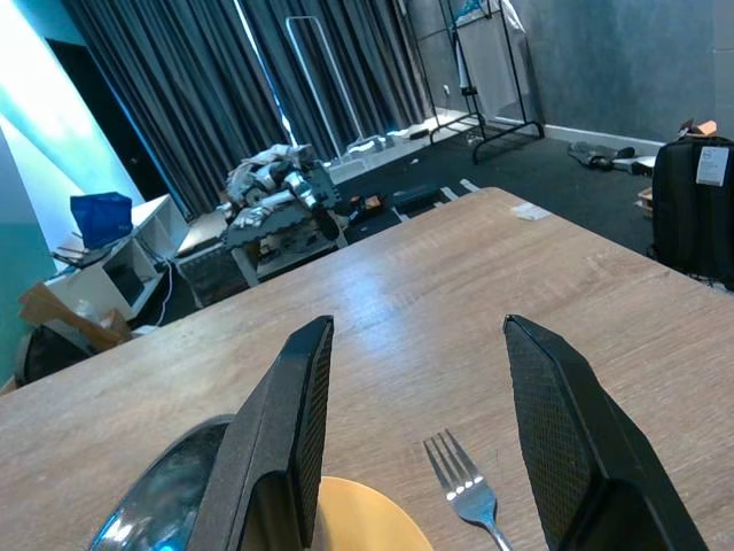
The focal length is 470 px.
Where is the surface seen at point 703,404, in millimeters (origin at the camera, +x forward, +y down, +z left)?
(254, 73, -185)

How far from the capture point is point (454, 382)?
34.2 cm

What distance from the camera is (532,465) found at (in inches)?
3.59

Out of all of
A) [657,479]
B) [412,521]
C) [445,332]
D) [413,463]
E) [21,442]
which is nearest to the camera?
[657,479]

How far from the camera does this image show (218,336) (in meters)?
0.559

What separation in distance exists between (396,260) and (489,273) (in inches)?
5.37

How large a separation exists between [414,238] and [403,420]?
317mm

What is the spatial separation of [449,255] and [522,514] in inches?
12.78

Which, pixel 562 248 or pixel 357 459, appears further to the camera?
pixel 562 248

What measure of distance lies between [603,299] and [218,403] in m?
0.350

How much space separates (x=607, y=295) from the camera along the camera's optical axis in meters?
0.365

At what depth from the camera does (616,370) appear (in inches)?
11.70

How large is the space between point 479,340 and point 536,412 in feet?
0.962

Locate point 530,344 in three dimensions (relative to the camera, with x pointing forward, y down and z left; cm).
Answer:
(9.3, 1.5, -3.2)

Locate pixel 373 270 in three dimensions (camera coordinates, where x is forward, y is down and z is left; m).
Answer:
(0.562, -0.001, -0.006)

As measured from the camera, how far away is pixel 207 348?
54.3cm

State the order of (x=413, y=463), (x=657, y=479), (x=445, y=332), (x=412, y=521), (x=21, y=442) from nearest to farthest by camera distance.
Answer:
(x=657, y=479)
(x=412, y=521)
(x=413, y=463)
(x=445, y=332)
(x=21, y=442)

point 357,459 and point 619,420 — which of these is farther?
point 357,459

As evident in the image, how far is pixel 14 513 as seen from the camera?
15.81 inches

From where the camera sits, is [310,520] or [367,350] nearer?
[310,520]

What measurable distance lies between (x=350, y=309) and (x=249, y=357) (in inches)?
4.67

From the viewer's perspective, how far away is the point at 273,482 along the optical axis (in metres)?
0.065

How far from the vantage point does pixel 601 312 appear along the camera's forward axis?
0.351 m
